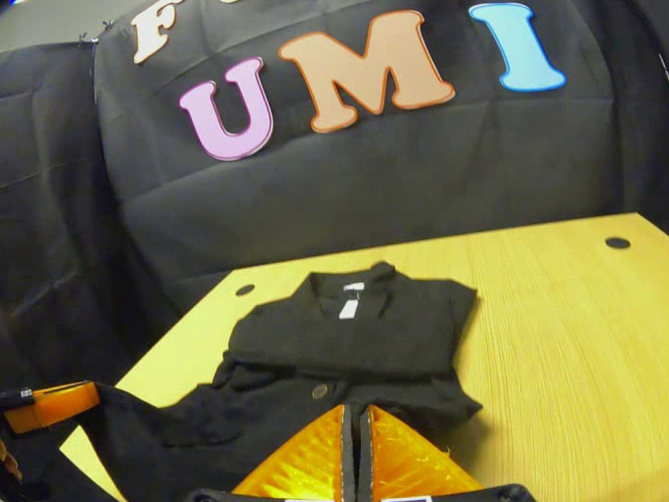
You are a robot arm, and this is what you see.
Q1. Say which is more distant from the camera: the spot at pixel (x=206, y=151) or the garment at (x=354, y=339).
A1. spot at pixel (x=206, y=151)

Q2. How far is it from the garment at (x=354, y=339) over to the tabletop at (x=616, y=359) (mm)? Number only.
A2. 366

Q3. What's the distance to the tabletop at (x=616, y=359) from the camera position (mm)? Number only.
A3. 280

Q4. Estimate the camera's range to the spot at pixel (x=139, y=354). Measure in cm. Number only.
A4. 104.3

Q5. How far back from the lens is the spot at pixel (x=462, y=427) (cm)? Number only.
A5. 28.7

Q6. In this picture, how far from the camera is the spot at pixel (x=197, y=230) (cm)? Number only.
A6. 100.5

